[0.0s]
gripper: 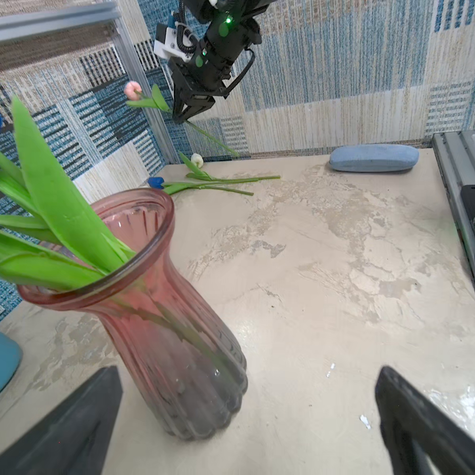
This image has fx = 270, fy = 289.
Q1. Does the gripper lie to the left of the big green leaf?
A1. no

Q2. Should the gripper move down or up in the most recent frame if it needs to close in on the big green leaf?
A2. up

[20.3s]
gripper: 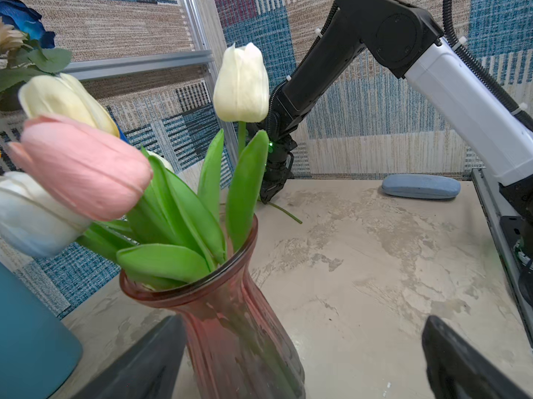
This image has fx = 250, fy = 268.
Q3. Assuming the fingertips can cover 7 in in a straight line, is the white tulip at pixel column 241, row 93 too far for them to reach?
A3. no

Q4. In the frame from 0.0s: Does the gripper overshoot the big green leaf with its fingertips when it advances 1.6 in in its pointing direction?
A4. no

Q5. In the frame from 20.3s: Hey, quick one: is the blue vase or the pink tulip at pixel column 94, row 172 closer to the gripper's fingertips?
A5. pink tulip

